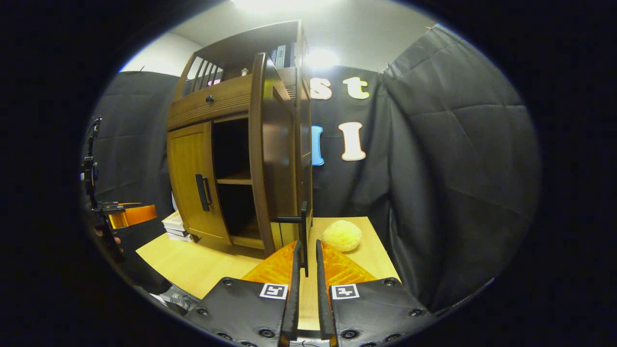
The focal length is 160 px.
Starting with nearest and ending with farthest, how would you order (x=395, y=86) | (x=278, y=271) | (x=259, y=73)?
(x=278, y=271)
(x=259, y=73)
(x=395, y=86)

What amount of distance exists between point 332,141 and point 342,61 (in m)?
0.753

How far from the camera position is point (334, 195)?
0.921 m

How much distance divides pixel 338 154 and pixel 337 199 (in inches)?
12.09

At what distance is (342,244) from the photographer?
0.461m

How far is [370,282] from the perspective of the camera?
0.207 ft

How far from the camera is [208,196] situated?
362 mm

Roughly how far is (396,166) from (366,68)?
0.856 m

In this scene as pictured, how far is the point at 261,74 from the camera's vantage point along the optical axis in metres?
0.172

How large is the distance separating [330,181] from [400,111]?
0.700 m

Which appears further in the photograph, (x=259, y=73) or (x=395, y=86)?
(x=395, y=86)

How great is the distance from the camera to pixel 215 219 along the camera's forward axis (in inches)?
14.98

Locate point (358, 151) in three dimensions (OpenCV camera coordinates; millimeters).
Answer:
(294, -174, 875)

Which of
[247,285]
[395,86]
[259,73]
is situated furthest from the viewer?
[395,86]

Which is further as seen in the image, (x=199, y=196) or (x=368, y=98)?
(x=368, y=98)

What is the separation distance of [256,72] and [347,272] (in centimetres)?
28.5

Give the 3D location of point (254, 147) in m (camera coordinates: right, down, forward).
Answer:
(-0.073, -0.045, 0.193)

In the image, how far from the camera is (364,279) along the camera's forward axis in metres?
0.072

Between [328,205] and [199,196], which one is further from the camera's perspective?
[328,205]

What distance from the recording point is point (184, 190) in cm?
36.0

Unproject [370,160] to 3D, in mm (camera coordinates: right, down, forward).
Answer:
(363, -115, 864)

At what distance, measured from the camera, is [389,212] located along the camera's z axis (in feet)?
2.831

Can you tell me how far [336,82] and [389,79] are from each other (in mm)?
400
